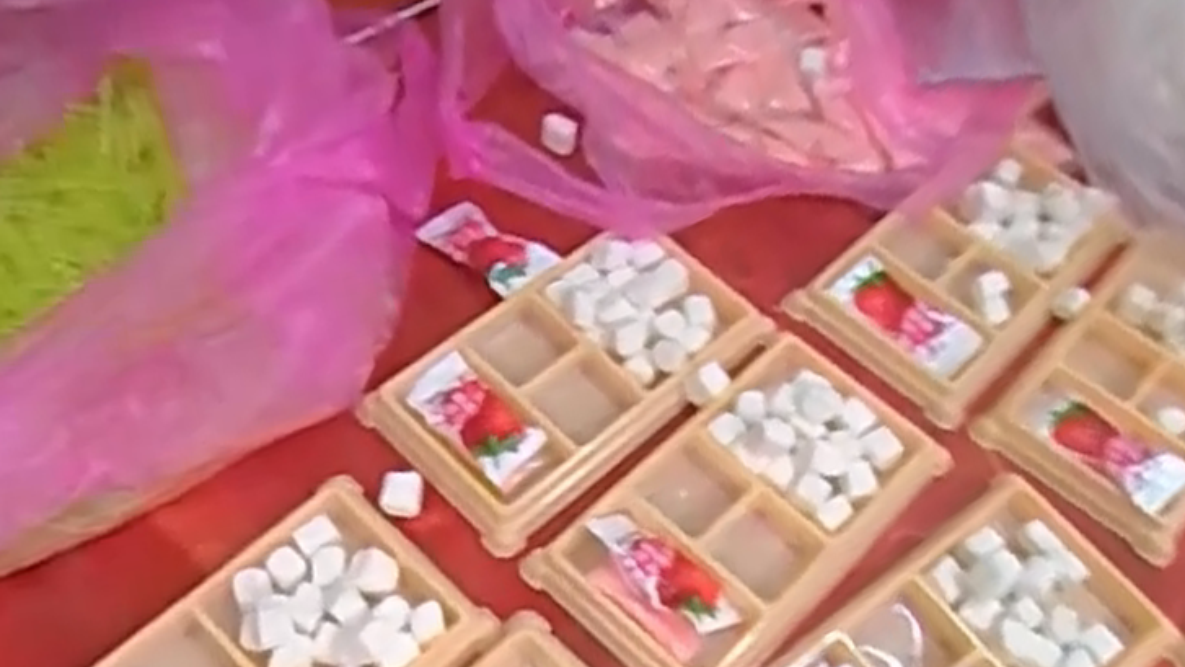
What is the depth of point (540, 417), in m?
0.434
